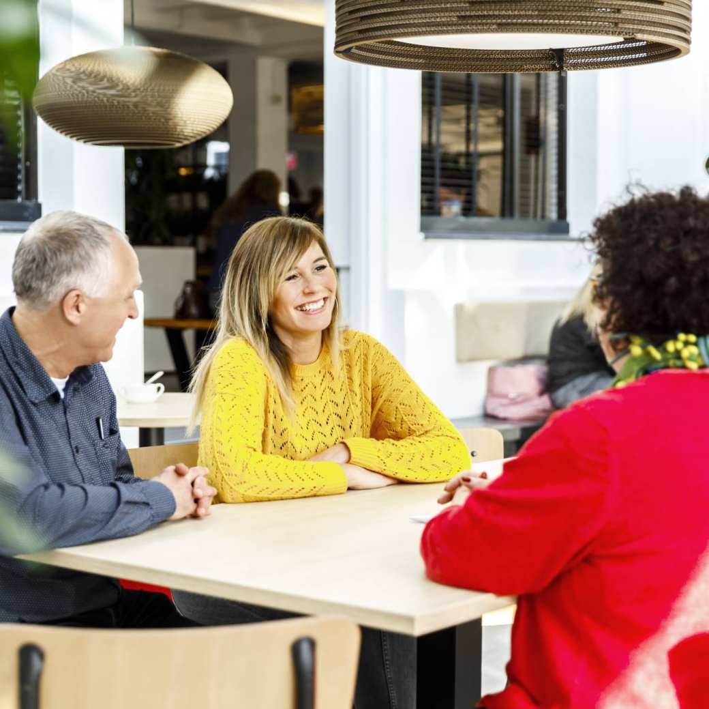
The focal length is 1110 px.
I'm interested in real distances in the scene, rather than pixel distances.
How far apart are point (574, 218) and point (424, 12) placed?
5.54 metres

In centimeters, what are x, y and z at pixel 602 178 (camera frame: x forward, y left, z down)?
(724, -163, -115)

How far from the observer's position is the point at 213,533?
186 cm

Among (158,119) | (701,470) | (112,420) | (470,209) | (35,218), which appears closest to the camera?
(701,470)

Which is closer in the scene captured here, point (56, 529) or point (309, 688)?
point (309, 688)

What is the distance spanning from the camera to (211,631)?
3.78ft

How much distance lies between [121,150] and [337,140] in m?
1.32

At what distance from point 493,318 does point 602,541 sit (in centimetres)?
505

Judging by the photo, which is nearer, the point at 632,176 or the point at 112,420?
the point at 112,420

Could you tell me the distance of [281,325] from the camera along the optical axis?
2.58m

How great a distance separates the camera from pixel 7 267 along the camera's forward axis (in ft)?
15.3

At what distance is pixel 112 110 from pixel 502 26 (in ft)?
7.17

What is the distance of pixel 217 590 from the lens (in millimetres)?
1546

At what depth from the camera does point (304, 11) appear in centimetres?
800

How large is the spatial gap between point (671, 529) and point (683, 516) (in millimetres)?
23

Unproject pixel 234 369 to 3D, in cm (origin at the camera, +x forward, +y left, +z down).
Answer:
(235, 26, 3)

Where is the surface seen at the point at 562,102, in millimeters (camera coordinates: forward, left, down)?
(7227, -1355, -1647)

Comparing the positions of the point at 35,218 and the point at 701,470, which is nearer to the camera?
the point at 701,470

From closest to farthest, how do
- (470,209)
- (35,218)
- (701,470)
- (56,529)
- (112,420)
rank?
(701,470) → (56,529) → (112,420) → (35,218) → (470,209)

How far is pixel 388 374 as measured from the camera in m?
2.64

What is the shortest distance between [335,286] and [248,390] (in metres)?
0.42

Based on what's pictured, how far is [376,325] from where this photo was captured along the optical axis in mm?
5938

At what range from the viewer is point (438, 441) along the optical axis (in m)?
2.51
